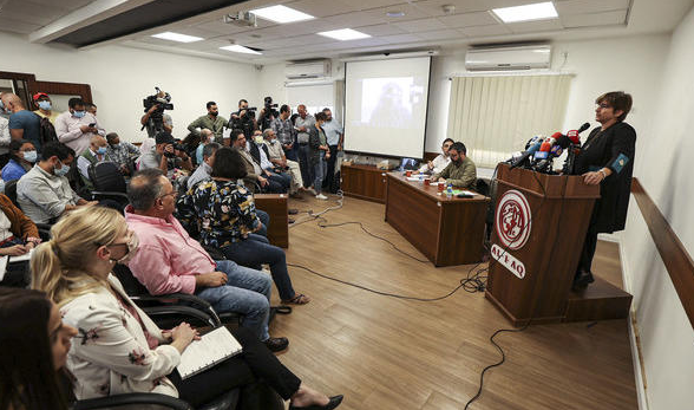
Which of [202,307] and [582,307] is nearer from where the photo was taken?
[202,307]

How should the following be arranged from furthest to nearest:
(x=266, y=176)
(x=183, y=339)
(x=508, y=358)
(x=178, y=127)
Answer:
(x=178, y=127) > (x=266, y=176) > (x=508, y=358) > (x=183, y=339)

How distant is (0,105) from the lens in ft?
15.2

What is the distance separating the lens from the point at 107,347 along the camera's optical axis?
38.5 inches

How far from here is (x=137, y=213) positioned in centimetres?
176

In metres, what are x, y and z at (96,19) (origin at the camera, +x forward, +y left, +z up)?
(3.96, 2.90, 2.15)

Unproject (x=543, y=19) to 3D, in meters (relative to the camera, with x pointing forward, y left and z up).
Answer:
(3.61, -2.21, 2.08)

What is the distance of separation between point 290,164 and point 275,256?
335 centimetres

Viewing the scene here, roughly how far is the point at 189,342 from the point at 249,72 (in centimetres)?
831

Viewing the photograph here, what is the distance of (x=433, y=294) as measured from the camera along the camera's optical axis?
2854 millimetres

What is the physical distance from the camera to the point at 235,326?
157 centimetres

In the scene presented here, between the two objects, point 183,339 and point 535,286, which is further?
point 535,286

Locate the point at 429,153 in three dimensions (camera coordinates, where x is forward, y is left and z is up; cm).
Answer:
(608, -155, 97)

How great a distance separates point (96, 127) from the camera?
15.5ft

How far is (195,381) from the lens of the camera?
1.23 meters

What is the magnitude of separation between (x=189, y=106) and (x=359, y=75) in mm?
3961

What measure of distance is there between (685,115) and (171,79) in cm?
810

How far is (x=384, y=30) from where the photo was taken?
14.7ft

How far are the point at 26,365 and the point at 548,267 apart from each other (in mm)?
2594

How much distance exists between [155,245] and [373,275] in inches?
80.1

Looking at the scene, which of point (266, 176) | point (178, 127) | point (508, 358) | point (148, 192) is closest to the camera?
point (148, 192)

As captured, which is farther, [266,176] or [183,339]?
[266,176]

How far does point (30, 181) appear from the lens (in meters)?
2.53
